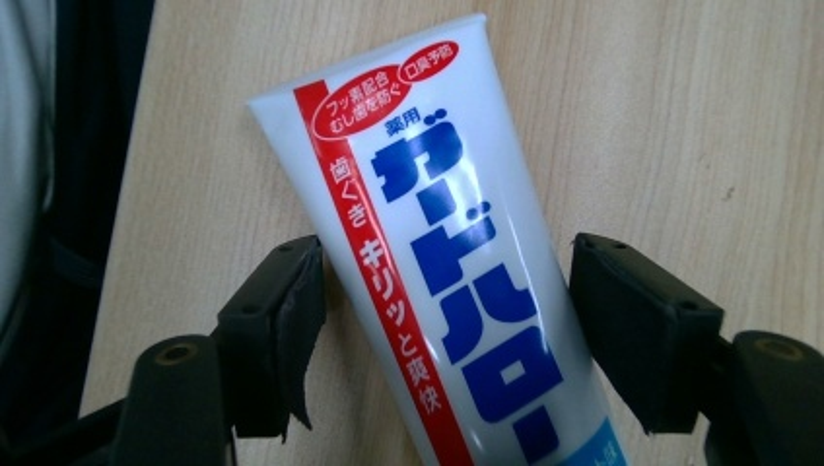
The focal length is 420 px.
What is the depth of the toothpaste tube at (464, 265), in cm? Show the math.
Physical span ≈ 4.3 cm
Endpoints: (353, 301), (548, 239)
Apparent span = √((548 − 353)² + (301 − 239)²) = 205 px
Depth = focal length × physical span ÷ apparent span = 420 × 4.3 ÷ 205 = 8.8 cm
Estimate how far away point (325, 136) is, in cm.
8.8
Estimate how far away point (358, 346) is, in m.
0.11
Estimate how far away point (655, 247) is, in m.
0.12
